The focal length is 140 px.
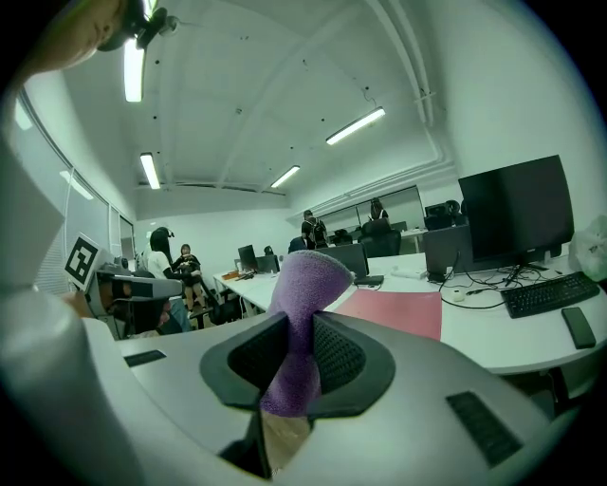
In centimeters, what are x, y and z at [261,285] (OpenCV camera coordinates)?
(-41.6, 46.2, 141.3)

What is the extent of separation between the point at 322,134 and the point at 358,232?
283.2 centimetres

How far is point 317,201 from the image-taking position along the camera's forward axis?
469.9 cm

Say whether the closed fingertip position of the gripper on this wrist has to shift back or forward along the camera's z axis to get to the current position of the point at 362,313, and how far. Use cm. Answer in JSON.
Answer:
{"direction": "forward", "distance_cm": 44.2}

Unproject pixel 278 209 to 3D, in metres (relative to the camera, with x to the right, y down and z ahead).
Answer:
(-0.913, -1.219, 5.508)

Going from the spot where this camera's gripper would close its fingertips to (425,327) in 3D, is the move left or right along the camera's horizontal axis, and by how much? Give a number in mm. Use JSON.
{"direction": "right", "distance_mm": 410}

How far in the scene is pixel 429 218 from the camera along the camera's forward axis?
2041 millimetres

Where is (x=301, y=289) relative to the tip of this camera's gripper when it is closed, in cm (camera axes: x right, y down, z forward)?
(0.7, -1.7, -0.5)

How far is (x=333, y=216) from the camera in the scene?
4.836 m

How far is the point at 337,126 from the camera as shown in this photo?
2.687 m

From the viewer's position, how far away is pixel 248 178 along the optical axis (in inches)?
169.70

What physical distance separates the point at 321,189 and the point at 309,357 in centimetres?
475.1

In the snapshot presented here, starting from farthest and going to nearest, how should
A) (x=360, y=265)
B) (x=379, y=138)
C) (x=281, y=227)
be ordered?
(x=281, y=227) > (x=379, y=138) > (x=360, y=265)

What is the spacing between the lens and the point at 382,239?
146.0cm

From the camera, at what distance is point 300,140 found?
119.18 inches

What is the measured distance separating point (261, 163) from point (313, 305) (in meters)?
4.367

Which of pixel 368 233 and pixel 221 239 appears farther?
pixel 221 239

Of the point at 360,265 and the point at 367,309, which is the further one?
the point at 360,265

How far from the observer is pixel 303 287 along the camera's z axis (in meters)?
0.102

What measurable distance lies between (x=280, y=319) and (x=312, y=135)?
148.83 inches

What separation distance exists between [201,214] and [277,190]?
9.893ft

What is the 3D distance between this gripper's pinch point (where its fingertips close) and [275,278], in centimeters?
155.5

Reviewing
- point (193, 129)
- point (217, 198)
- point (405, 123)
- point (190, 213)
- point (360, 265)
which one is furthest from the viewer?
point (217, 198)

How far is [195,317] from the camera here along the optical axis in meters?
1.086

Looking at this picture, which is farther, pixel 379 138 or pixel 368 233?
pixel 379 138

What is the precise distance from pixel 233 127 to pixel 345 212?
3766mm

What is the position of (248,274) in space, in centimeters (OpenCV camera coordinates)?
(-79.5, 51.9, 206.4)
